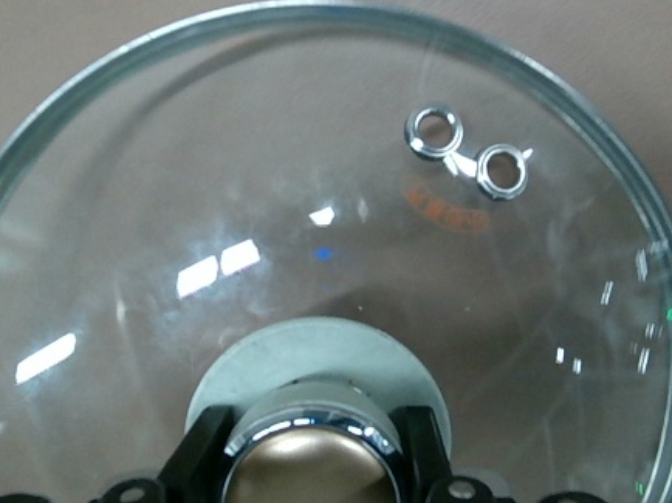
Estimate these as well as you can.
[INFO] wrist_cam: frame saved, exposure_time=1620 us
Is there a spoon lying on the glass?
No, there isn't.
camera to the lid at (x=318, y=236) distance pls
~7.3 in
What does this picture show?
A clear round glass lid with a shiny knob lies on a brownish surface, with black gripper parts at the bottom edge.
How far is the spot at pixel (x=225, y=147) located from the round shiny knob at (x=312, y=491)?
~4.1 in
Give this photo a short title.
Glass lid near a gripper
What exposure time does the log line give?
The log line gives an exposure time of 1620 us.
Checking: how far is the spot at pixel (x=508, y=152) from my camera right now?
~6.7 in
